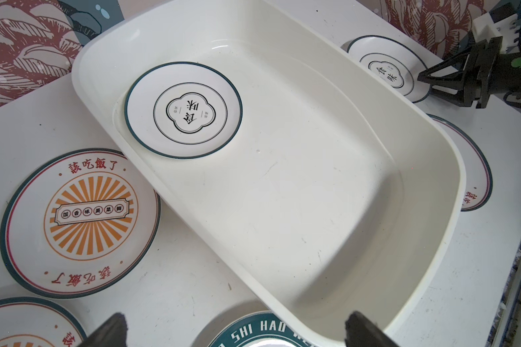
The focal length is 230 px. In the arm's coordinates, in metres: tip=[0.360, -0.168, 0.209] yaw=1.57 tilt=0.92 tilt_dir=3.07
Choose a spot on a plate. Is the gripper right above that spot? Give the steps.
Plate: at (80, 219)
Going straight down, the gripper lands at: (218, 315)
Error right in the picture ~ -0.179 m
Error up in the picture ~ 0.105 m
Picture right, in the arm's axes = (cos(yaw), sin(yaw)) = (cos(1.57), sin(1.57)) = (0.001, 1.000)
Picture up, in the arm's axes = (-sin(yaw), cos(yaw)) = (-1.000, 0.001)
Move = error right * picture right + error up * picture up = -0.179 * (0.001, 1.000) + 0.105 * (-1.000, 0.001) = (-0.105, -0.179) m
Goal = tip + move = (0.360, -0.168) + (-0.105, -0.179) = (0.255, -0.347) m
Distance to move = sqrt((-0.105)**2 + (-0.179)**2) = 0.208 m
Lined up (within 0.02 m)? 0.208 >= 0.02, so no
